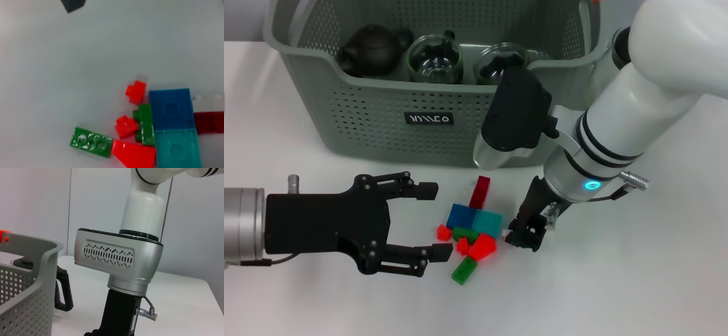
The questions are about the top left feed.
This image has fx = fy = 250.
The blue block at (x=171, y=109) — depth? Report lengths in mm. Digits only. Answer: 197
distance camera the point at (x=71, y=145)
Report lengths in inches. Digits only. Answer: 7.7
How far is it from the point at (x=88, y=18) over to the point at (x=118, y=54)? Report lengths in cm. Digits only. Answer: 4.5
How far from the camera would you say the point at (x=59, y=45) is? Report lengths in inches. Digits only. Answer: 8.9
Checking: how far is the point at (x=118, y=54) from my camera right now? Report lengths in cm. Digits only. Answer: 22.1
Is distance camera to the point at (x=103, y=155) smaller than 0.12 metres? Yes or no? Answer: No.
